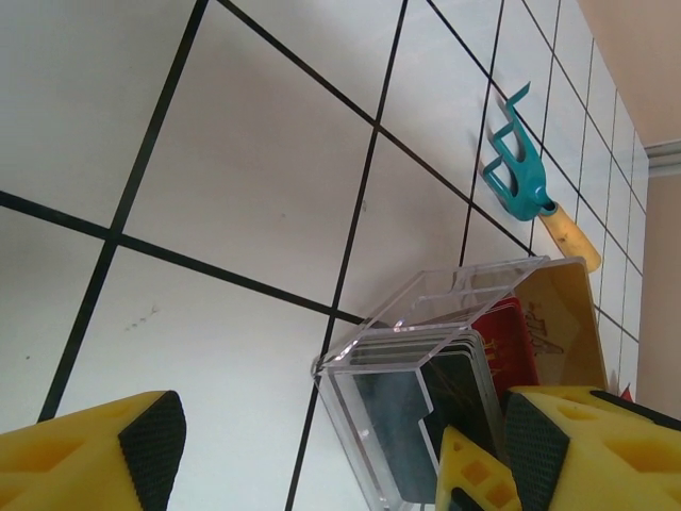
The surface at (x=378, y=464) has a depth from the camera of 20.7 centimeters.
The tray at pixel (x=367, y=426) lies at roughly 20.2 centimeters from the camera.
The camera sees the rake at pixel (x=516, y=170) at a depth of 31.9 centimeters.
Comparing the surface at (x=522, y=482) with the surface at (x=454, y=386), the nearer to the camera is the surface at (x=522, y=482).
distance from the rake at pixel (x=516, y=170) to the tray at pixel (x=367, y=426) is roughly 22.4 centimeters
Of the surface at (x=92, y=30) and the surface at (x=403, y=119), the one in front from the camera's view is the surface at (x=92, y=30).
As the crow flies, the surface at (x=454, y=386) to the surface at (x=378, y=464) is 6.5 centimeters.
